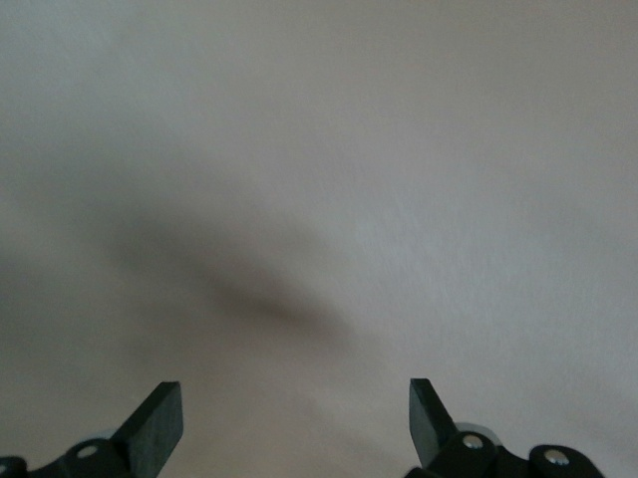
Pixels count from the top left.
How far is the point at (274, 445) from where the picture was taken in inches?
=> I'd estimate 9.9 inches.
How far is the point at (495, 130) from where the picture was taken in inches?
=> I'd estimate 9.7 inches.
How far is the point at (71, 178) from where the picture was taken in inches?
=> I'd estimate 9.4 inches.
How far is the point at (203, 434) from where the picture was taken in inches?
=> I'd estimate 9.8 inches.
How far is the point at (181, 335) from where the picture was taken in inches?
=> I'd estimate 9.7 inches.
